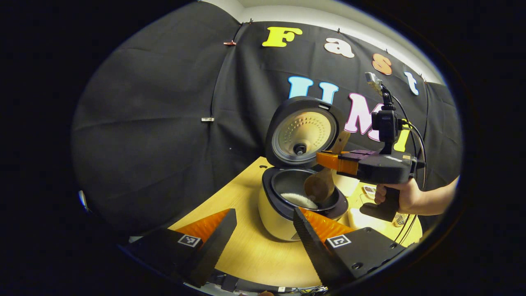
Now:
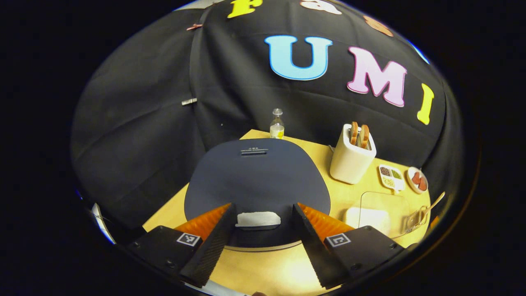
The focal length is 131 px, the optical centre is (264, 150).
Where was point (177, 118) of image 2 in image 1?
[193, 132]
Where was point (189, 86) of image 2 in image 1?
[210, 105]
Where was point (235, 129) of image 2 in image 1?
[241, 155]
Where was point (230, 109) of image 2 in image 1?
[243, 135]
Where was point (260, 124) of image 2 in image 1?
[267, 154]
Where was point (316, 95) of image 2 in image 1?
hidden
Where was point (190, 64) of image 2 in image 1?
[216, 84]
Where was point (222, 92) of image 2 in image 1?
[240, 118]
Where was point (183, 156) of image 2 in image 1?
[188, 170]
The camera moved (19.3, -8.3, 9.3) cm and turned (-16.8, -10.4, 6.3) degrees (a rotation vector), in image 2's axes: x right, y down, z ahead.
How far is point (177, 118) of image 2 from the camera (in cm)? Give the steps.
Same point in image 1: (193, 132)
Lens distortion: too large to triangulate
Depth by eye: about 65.6 cm
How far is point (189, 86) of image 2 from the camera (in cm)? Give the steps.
Same point in image 1: (210, 105)
Lens distortion: too large to triangulate
Depth by eye: about 63.4 cm
